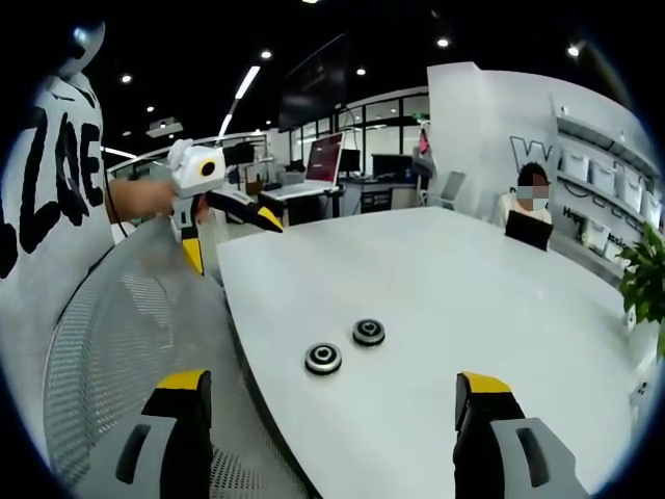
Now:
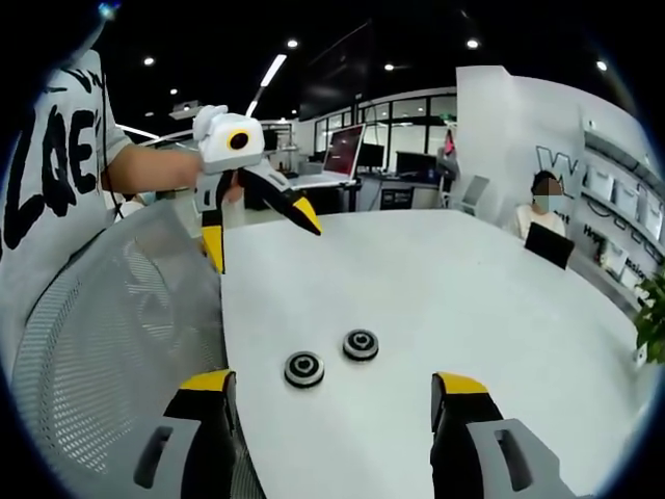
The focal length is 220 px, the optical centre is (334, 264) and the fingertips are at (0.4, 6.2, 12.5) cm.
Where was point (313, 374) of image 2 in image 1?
[332, 362]
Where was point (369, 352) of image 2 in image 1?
[377, 338]
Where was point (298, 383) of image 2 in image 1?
[319, 370]
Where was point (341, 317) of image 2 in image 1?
[345, 310]
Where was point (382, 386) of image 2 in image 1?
[394, 366]
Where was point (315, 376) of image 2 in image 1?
[333, 363]
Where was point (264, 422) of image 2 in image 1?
[294, 410]
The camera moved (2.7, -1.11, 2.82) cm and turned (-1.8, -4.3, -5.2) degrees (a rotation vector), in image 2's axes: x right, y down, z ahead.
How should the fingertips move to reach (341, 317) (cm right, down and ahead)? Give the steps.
Same point in image 1: (345, 310)
Lens distortion: small
With the camera's turn undone = (345, 310) rotated by (1.8, 4.3, 5.2) degrees = (358, 305)
Shift in x = 358 - 341 = 17 px
Pixels from centre = 358 - 334 = 24 px
Depth = (focal length * move right - pixels from centre * move ahead) / shift = (220 * 2.7 - 24 * 2.82) / 17 = (594 - 67.68) / 17 = 526.32 / 17 = 31.0 cm
Right of the camera: about 1.0 cm
Down from the camera: about 7.6 cm
From the fingertips = (right, down, depth) - fingertips = (1.0, 7.6, 31.0) - (0.4, 6.2, 12.5) = (0.6, 1.4, 18.5) cm
Between the fingers? no
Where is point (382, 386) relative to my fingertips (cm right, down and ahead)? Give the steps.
Same point in image 1: (394, 366)
Lens distortion: too large to triangulate
Estimated depth: about 21.1 cm
Right of the camera: about 5.3 cm
Down from the camera: about 13.4 cm
From the fingertips = (right, down, depth) - fingertips = (5.3, 13.4, 21.1) - (0.4, 6.2, 12.5) = (4.9, 7.2, 8.6) cm
Between the fingers? no
